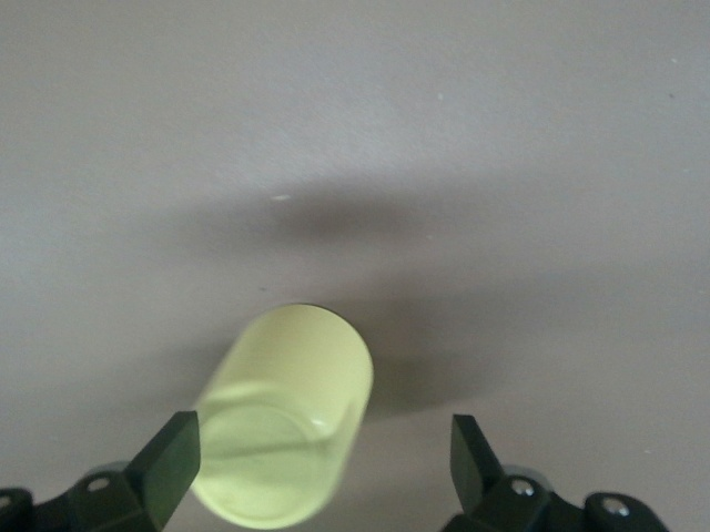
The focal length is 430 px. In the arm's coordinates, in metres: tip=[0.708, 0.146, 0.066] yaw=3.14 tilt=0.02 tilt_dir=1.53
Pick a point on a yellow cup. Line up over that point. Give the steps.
Yellow cup: pixel (282, 405)
Where the gripper would land: (329, 423)
Gap right in the image: about -0.015 m
Gap up in the image: about 0.016 m
Image right, in the arm's axes = (cos(yaw), sin(yaw)) = (cos(3.14), sin(3.14)) = (-1.000, 0.002)
Image up, in the arm's axes = (-sin(yaw), cos(yaw)) = (-0.002, -1.000)
Move = gap right * image right + gap up * image up = -0.015 * (-1.000, 0.002) + 0.016 * (-0.002, -1.000) = (0.015, -0.016) m
Target = tip + move = (0.708, 0.146) + (0.015, -0.016) = (0.723, 0.130) m
Length of the move = sqrt(0.015^2 + (-0.016)^2) = 0.022 m
Lined up to begin with (within 0.02 m)? 0.022 >= 0.02, so no
